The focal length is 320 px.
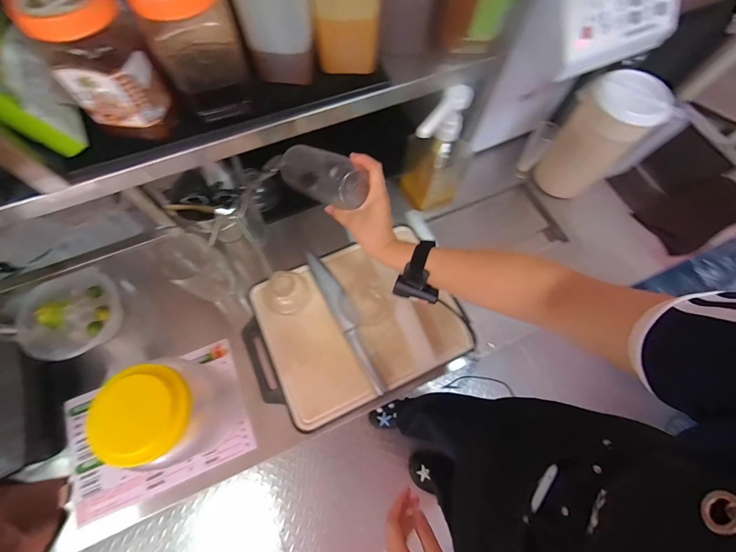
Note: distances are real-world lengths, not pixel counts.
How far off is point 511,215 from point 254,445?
0.801 meters

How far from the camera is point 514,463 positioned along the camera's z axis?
0.570 meters

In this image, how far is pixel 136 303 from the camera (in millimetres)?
790

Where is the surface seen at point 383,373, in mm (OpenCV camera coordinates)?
(29, 181, 596)

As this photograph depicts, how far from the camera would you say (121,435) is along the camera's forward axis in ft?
1.308

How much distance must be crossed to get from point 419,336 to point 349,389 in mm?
163

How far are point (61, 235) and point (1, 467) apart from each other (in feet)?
1.257

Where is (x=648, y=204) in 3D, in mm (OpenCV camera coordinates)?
(792, -201, 908)

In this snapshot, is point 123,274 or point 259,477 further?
point 259,477

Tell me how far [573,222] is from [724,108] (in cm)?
112.5

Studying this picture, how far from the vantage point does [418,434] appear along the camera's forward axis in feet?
3.953

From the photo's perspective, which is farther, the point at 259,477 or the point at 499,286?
the point at 259,477

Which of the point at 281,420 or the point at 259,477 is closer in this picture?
the point at 281,420

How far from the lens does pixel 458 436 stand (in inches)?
30.24

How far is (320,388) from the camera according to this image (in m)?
0.589

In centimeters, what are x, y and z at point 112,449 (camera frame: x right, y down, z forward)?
(-31.2, 21.3, 39.3)

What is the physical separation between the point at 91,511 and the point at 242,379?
304mm

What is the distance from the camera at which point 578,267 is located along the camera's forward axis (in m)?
0.746

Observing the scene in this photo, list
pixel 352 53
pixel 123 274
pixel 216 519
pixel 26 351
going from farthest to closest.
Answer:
pixel 216 519 > pixel 123 274 > pixel 26 351 > pixel 352 53

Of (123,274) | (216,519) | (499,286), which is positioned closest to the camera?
(499,286)

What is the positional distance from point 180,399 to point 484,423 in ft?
2.030

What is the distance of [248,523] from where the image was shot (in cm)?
116.4

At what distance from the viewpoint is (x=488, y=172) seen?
823mm
